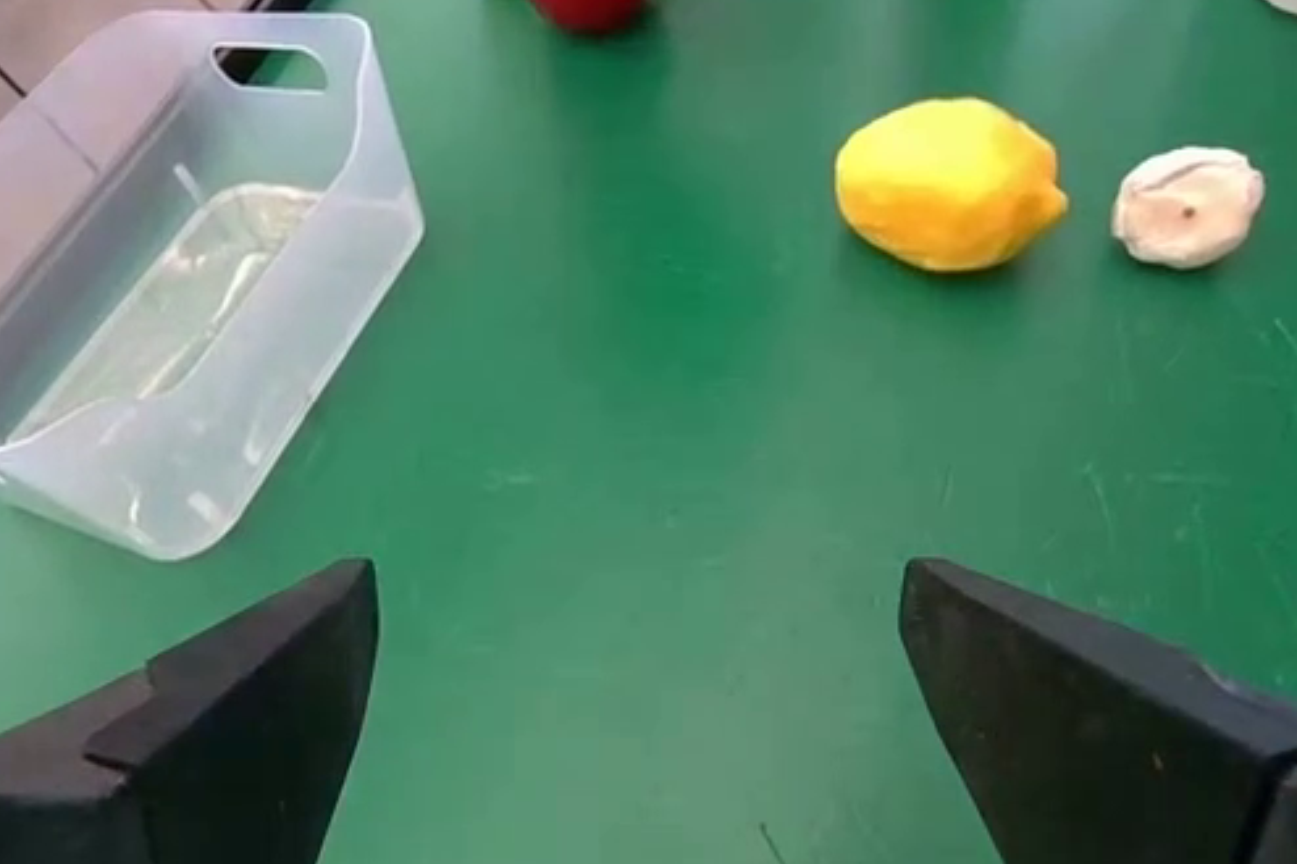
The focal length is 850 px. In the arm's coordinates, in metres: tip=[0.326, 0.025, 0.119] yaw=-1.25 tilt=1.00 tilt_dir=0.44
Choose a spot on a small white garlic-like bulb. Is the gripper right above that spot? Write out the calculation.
Small white garlic-like bulb: at (1190, 195)
Going straight down, the gripper lands at: (702, 838)
Offset right in the image: about 0.162 m
Offset up in the image: about 0.162 m
Image right, in the arm's axes = (cos(yaw), sin(yaw)) = (cos(-1.25), sin(-1.25)) = (0.315, -0.949)
Image up, in the arm's axes = (-sin(yaw), cos(yaw)) = (0.949, 0.315)
Move = offset right * image right + offset up * image up = 0.162 * (0.315, -0.949) + 0.162 * (0.949, 0.315) = (0.205, -0.103) m
Goal = tip + move = (0.326, 0.025) + (0.205, -0.103) = (0.531, -0.078) m
Length of the move = sqrt(0.205^2 + (-0.103)^2) = 0.229 m
Lined up (within 0.02 m)? 0.229 >= 0.02, so no
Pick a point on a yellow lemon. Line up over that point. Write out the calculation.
Yellow lemon: at (951, 195)
Going straight down, the gripper lands at: (702, 838)
Offset right in the image: about 0.094 m
Offset up in the image: about 0.166 m
Image right, in the arm's axes = (cos(yaw), sin(yaw)) = (cos(-1.25), sin(-1.25)) = (0.315, -0.949)
Image up, in the arm's axes = (-sin(yaw), cos(yaw)) = (0.949, 0.315)
Move = offset right * image right + offset up * image up = 0.094 * (0.315, -0.949) + 0.166 * (0.949, 0.315) = (0.187, -0.037) m
Goal = tip + move = (0.326, 0.025) + (0.187, -0.037) = (0.513, -0.012) m
Length of the move = sqrt(0.187^2 + (-0.037)^2) = 0.191 m
Already lined up (within 0.02 m)? 0.191 >= 0.02, so no
